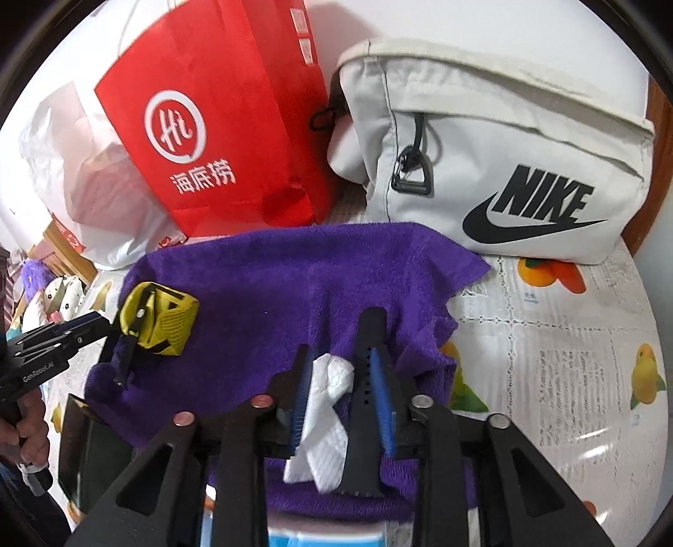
(1) What's the distance from my viewpoint to the spot at (326, 454)?
Options: 8 centimetres | 21 centimetres | 34 centimetres | 13 centimetres
Solution: 13 centimetres
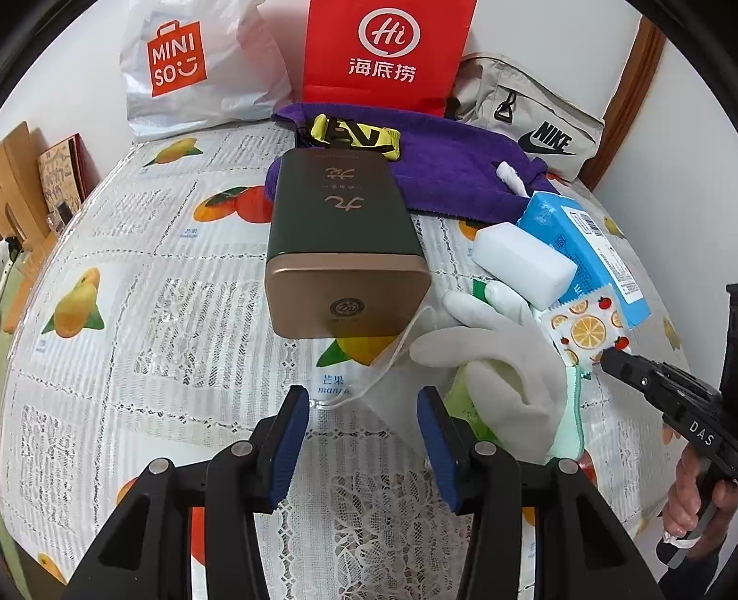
(2) What's the distance from my viewpoint to the spot at (296, 442)?
Options: 5 centimetres | 9 centimetres | 17 centimetres
Solution: 9 centimetres
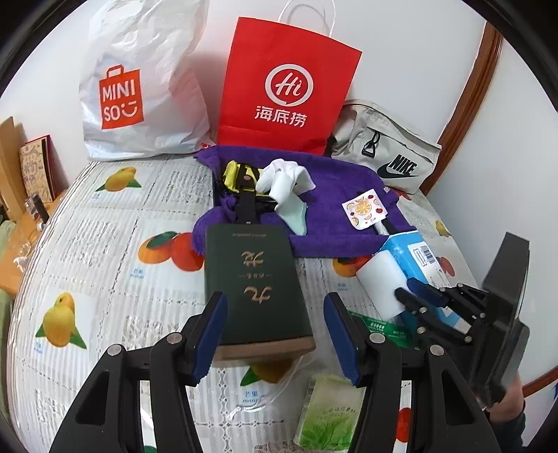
(3) What's the distance from my viewpoint to the spot at (264, 240)?
Options: 19 centimetres | 32 centimetres
Solution: 19 centimetres
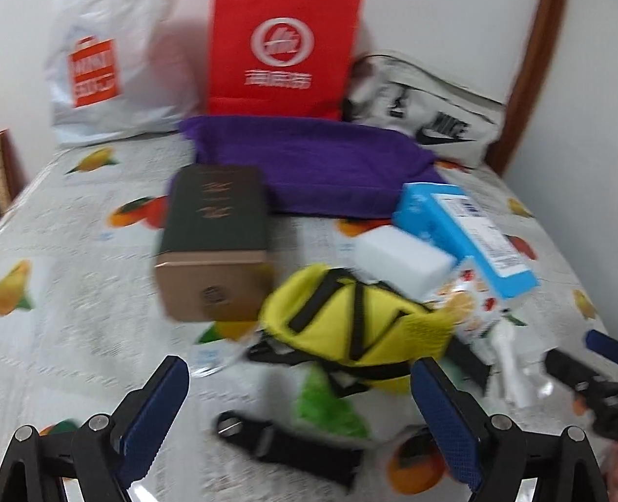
(4) What's the distance from my viewpoint to the spot at (466, 73)?
Options: 56 centimetres | 521 centimetres | 247 centimetres | 117 centimetres
Solution: 56 centimetres
